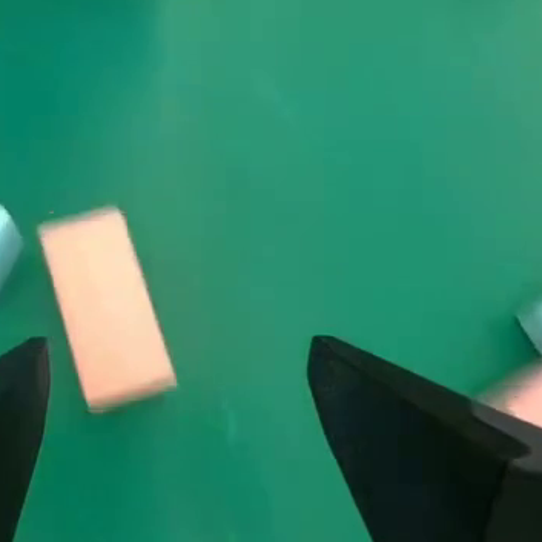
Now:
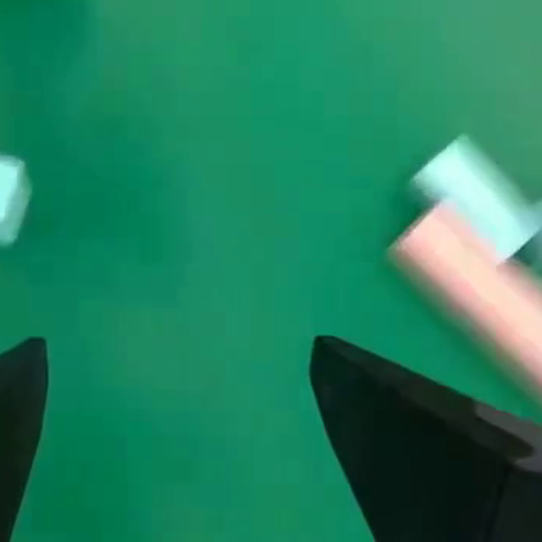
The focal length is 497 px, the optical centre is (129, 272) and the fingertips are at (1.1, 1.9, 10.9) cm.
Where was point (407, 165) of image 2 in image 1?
[514, 294]
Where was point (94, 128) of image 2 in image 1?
[112, 181]
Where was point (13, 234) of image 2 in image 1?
out of view
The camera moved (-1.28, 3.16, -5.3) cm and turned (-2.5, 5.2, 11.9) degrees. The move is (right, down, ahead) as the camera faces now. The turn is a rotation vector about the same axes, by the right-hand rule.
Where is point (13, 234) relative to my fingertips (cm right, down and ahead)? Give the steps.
Same point in image 1: out of view, so can't triangulate
Estimated depth ≈ 23.8 cm
Right of the camera = (x - centre x) * depth / focal length = (13 - 129) * 23.8 / 497 = -5.6 cm
Down from the camera = (y - centre y) * depth / focal length = (234 - 272) * 23.8 / 497 = -1.8 cm
From the fingertips = (right, down, depth) - fingertips = (-5.6, -1.8, 23.8) - (1.1, 1.9, 10.9) = (-6.7, -3.7, 12.9) cm
Between the fingers? no
